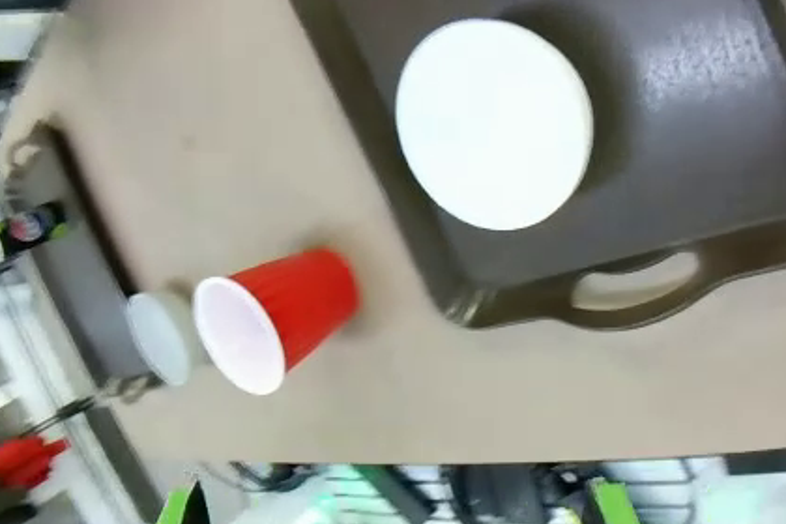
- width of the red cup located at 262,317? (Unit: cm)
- 8.2 centimeters
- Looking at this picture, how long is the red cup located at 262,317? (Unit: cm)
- 13.1 centimeters
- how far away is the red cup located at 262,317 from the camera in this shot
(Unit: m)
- 0.474 meters
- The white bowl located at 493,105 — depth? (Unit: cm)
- 33.6 centimeters
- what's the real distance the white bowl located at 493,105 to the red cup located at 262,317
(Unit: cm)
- 22.6 centimeters
